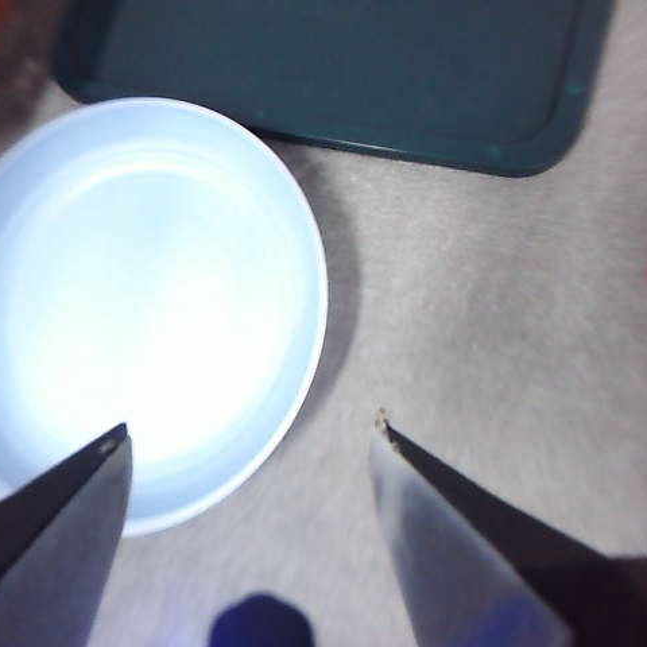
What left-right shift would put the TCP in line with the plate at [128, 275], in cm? From here, 6.2 cm left.
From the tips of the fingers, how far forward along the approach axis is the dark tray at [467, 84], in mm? Approximately 186 mm.
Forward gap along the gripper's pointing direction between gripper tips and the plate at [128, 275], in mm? Around 188 mm forward.
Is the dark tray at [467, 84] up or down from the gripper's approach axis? It's up.
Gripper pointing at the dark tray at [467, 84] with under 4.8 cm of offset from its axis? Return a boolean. False
